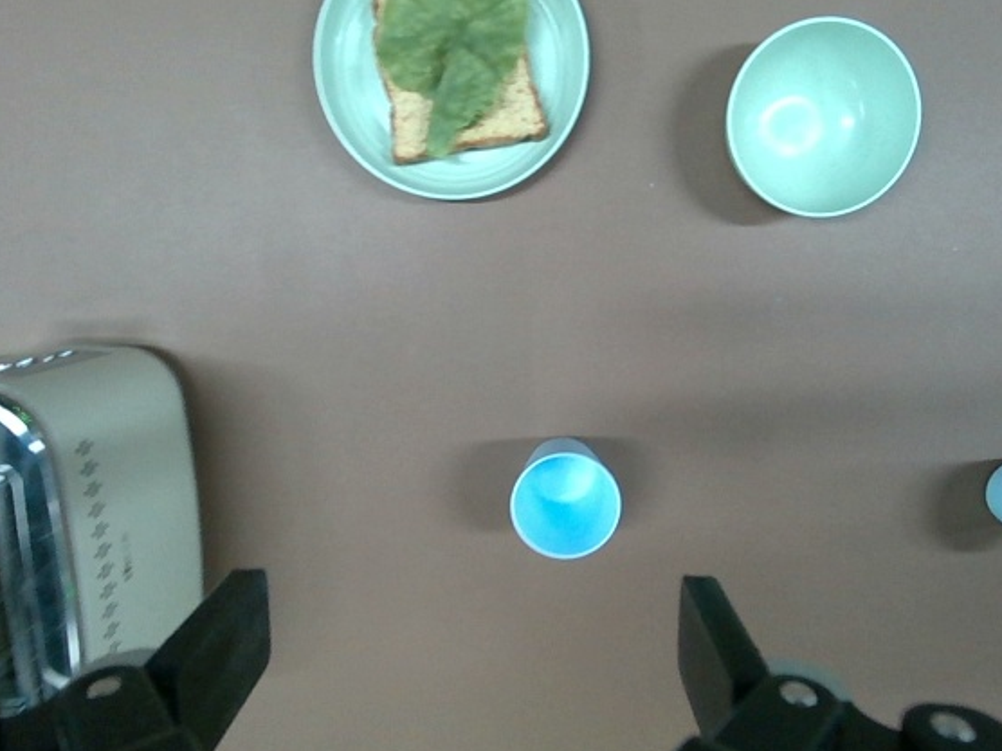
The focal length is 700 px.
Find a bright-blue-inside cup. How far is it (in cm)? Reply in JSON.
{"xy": [568, 499], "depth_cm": 56.4}
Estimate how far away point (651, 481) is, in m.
0.574
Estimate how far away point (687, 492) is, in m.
0.575
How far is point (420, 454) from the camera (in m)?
0.572
